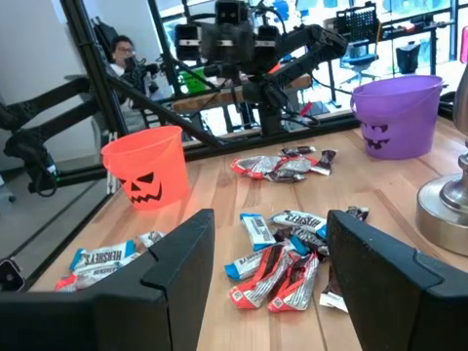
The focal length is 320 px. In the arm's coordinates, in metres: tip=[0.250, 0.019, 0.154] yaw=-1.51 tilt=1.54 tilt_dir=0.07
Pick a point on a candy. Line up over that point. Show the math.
Candy: at (294, 293)
Where the gripper would land: below the picture
Error right in the picture: about -0.002 m
Error up in the picture: about 0.135 m
Picture right, in the arm's axes = (cos(yaw), sin(yaw)) = (cos(-1.51), sin(-1.51)) = (0.061, -0.998)
Picture up, in the arm's axes = (-sin(yaw), cos(yaw)) = (0.998, 0.061)
Move = error right * picture right + error up * picture up = -0.002 * (0.061, -0.998) + 0.135 * (0.998, 0.061) = (0.135, 0.010) m
Target = tip + move = (0.250, 0.019) + (0.135, 0.010) = (0.385, 0.029) m
Distance to move = sqrt(0.135^2 + 0.010^2) = 0.135 m
Lined up already (within 0.02 m)? 0.135 >= 0.02, so no
